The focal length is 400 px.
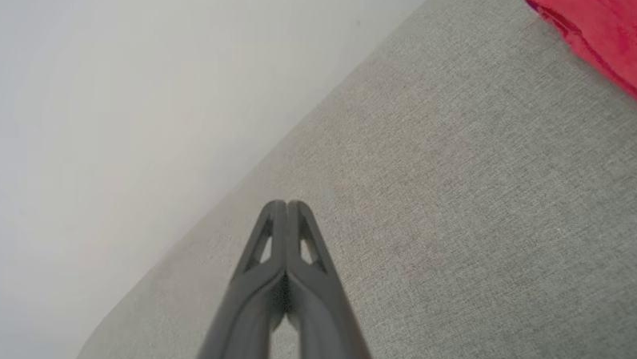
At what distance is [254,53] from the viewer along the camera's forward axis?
0.535 meters

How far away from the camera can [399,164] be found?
0.263 metres

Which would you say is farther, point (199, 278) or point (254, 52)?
point (254, 52)

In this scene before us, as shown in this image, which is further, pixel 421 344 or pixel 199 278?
pixel 199 278

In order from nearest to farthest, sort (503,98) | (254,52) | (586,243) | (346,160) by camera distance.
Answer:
1. (586,243)
2. (503,98)
3. (346,160)
4. (254,52)

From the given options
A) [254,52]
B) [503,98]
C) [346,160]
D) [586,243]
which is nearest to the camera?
[586,243]

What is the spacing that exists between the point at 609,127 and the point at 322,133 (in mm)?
221

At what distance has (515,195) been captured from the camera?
0.645 ft

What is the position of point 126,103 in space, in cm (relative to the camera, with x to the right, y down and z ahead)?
(-26.6, -10.4, 52.2)

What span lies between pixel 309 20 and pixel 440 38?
0.916 ft

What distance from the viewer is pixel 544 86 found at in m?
0.215

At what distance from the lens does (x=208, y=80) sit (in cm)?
53.5

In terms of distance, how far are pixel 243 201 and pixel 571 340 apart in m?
0.310

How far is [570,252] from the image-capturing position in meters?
0.169

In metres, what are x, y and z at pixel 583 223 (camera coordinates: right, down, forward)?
(0.107, 0.017, 0.170)

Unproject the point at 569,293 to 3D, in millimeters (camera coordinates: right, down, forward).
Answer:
(96, 43, 163)

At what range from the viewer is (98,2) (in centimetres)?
45.8

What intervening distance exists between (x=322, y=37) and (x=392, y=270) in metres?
0.417

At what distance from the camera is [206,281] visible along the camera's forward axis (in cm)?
37.4

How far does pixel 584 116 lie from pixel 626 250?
0.066 metres

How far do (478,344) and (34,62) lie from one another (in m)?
0.568

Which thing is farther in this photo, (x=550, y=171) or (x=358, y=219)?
(x=358, y=219)

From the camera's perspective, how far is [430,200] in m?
0.231
